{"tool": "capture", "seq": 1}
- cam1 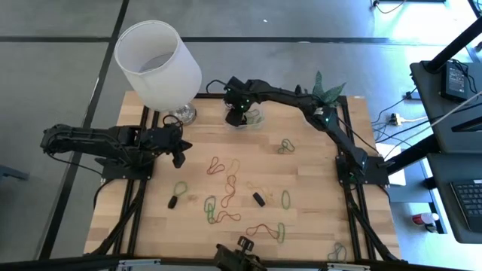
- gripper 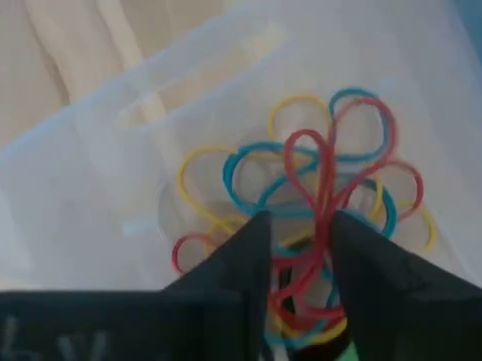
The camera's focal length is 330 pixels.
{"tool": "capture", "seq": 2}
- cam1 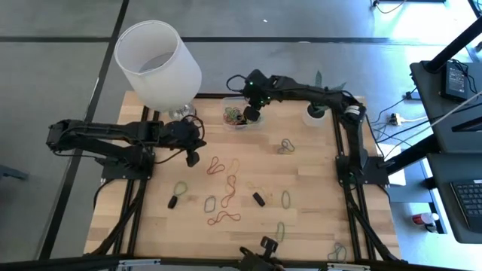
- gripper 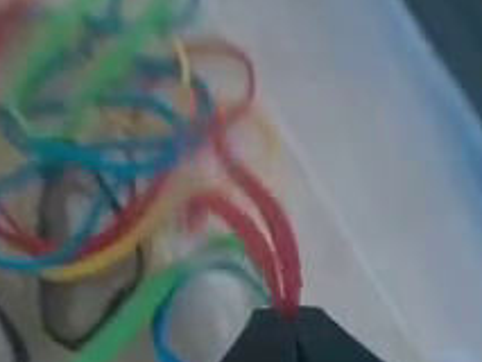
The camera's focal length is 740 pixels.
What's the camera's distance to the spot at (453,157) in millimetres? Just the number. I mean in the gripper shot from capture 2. 222
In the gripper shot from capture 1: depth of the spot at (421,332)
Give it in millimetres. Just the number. 55
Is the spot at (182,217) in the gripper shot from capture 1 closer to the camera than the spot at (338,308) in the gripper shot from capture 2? Yes
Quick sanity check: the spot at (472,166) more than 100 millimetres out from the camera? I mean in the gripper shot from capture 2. Yes
